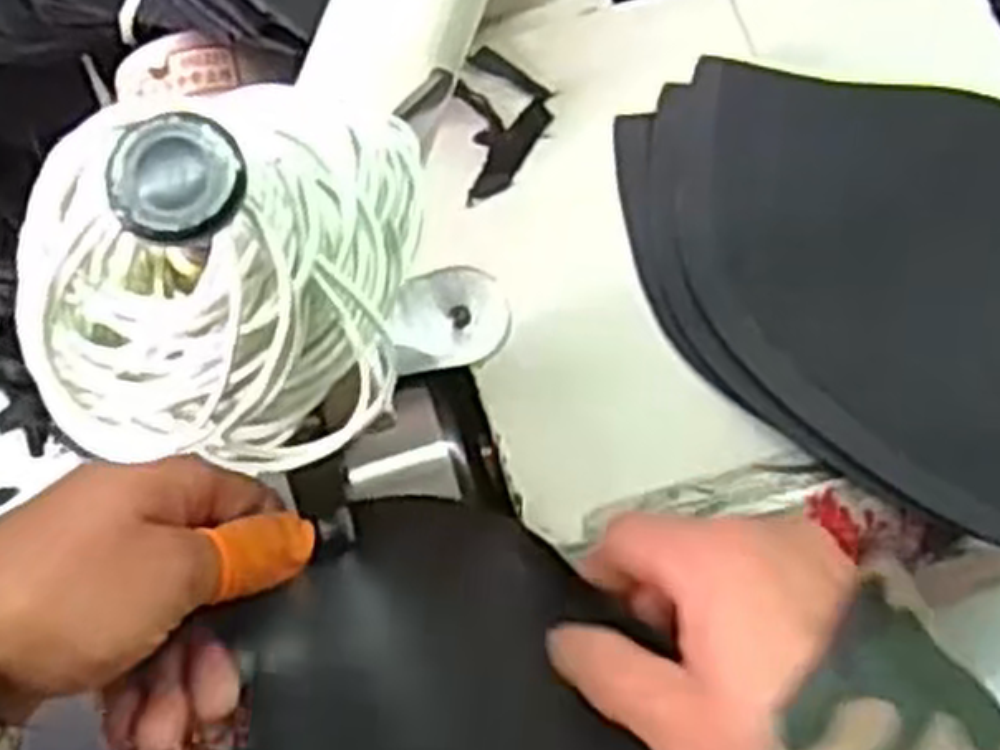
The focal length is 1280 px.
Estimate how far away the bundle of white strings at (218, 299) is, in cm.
23.4
